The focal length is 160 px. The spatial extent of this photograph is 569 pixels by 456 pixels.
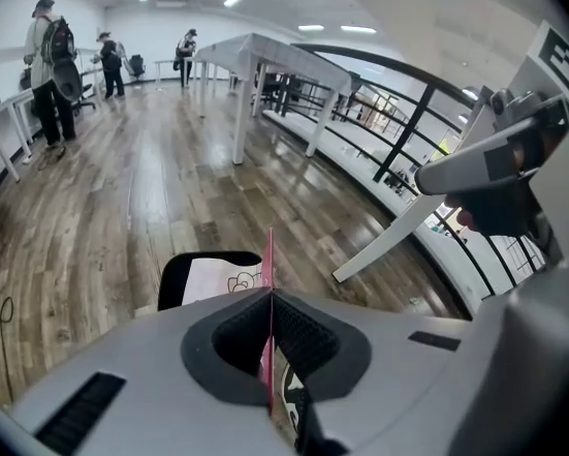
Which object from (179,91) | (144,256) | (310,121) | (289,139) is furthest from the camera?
(179,91)

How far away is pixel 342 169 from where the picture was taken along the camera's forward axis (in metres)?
1.270

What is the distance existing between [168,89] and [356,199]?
174.63 inches

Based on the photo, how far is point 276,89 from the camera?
78.92 inches

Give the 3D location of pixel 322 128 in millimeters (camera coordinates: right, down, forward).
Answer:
(336, -826, 1156)

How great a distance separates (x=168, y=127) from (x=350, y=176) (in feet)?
5.733

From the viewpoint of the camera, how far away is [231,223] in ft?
2.244

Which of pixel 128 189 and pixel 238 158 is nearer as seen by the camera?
pixel 128 189

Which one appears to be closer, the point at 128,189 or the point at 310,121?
the point at 128,189

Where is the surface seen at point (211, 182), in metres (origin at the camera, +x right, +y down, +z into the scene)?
(-0.415, -0.256, 0.805)

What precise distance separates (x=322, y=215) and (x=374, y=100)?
12.763ft

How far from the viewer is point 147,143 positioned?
86.8cm

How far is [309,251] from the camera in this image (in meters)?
0.716

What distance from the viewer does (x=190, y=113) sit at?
1411 mm

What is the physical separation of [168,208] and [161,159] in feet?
1.579

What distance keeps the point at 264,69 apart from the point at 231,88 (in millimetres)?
2717

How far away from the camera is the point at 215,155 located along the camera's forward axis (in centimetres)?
97.6

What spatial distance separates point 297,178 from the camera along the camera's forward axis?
1.066 m

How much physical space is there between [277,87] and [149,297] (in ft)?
9.815

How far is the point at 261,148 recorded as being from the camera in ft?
3.980

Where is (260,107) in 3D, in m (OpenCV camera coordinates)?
(-0.368, -2.020, 2.156)

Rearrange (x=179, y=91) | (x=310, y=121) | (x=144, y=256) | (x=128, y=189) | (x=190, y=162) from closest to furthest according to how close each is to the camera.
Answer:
1. (x=144, y=256)
2. (x=128, y=189)
3. (x=190, y=162)
4. (x=310, y=121)
5. (x=179, y=91)

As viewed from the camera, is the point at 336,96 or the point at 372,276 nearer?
the point at 372,276
